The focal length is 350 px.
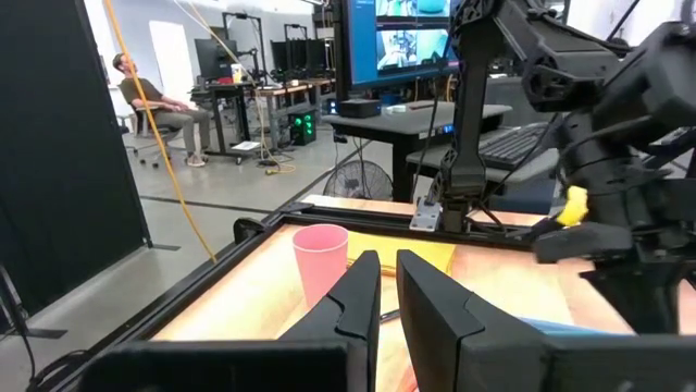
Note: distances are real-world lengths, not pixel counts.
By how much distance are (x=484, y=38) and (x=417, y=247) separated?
14.31 inches

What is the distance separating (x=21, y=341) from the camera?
1.697 meters

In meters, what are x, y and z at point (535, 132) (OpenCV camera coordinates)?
(0.612, -0.223, 1.160)

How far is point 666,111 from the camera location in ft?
0.769

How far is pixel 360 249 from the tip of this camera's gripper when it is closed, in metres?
0.555

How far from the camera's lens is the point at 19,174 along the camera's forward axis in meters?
1.766

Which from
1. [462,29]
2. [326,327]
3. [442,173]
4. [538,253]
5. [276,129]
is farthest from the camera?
[276,129]

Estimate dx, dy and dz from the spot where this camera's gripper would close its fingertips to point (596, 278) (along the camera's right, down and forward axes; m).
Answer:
(0.191, 0.045, 0.176)

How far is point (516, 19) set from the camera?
0.398 meters

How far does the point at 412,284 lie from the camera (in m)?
0.085

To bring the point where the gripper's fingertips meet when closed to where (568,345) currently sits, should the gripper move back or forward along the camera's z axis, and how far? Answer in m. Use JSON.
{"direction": "back", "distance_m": 0.075}

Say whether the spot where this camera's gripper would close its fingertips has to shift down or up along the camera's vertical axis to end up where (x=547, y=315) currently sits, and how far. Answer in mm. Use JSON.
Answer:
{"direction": "down", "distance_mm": 139}

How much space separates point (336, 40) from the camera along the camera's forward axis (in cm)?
108.0

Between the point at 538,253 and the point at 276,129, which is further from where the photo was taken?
the point at 276,129

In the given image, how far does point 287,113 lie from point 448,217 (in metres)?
4.483

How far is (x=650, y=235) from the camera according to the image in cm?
25.5

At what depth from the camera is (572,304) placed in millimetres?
499

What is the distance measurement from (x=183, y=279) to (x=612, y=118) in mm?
2302

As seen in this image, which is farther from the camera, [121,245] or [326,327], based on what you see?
[121,245]

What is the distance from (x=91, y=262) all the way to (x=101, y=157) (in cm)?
66.4

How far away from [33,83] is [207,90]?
2548mm

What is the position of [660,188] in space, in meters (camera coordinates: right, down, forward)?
(0.229, -0.008, 0.257)

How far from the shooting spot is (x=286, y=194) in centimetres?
342.7

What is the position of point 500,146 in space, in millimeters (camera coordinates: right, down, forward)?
(428, -152, 1003)

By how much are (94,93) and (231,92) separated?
91.33 inches

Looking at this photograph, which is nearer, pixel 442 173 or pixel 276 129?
pixel 442 173

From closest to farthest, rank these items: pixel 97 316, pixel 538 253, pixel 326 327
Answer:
pixel 326 327
pixel 538 253
pixel 97 316
